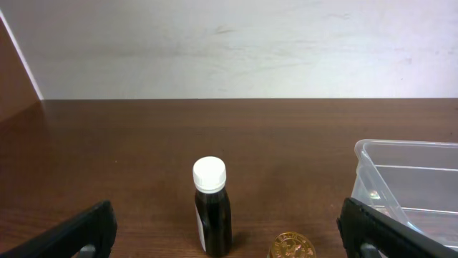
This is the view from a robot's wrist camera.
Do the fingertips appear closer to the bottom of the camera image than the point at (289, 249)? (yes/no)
No.

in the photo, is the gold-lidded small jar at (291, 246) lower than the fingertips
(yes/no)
Yes.

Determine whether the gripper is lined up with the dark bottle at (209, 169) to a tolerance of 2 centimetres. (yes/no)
No.

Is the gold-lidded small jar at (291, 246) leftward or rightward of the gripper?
right

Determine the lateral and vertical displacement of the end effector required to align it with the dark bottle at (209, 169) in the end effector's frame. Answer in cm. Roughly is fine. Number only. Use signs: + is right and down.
[-2, 5]

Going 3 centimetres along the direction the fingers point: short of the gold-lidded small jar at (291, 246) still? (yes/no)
Yes.

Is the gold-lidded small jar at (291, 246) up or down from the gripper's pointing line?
down

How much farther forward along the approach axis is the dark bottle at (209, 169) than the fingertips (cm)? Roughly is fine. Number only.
10

